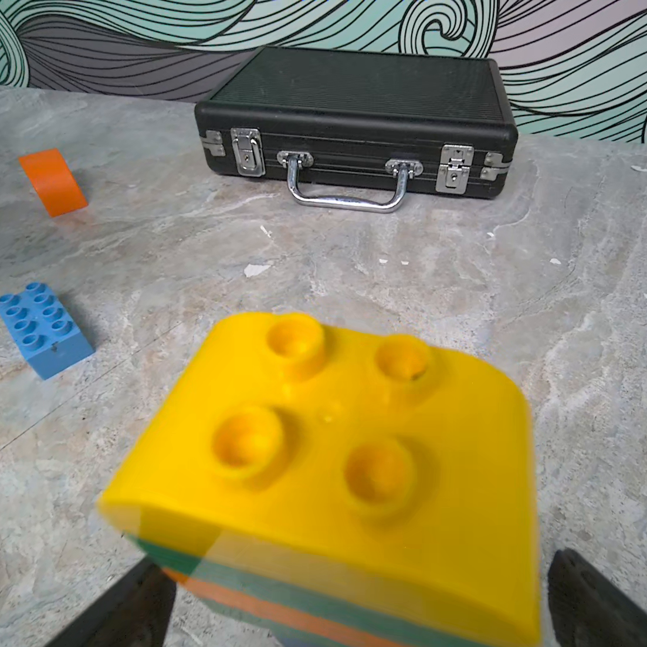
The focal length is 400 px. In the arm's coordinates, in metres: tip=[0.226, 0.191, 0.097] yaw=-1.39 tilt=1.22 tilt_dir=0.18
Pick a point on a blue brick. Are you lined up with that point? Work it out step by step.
Blue brick: at (39, 324)
Where the gripper would land, going straight down: (359, 573)
Error right in the image ≈ -0.201 m
Error up in the image ≈ 0.151 m
Image right, in the arm's axes = (cos(yaw), sin(yaw)) = (cos(-1.39), sin(-1.39)) = (0.180, -0.984)
Image up, in the arm's axes = (-sin(yaw), cos(yaw)) = (0.984, 0.180)
Move = error right · image right + error up · image up = -0.201 · (0.180, -0.984) + 0.151 · (0.984, 0.180) = (0.112, 0.225) m
Goal = tip + move = (0.226, 0.191) + (0.112, 0.225) = (0.338, 0.416) m
Length of the move = √(0.112² + 0.225²) = 0.251 m
Lined up (within 0.02 m)? 0.251 ≥ 0.02, so no
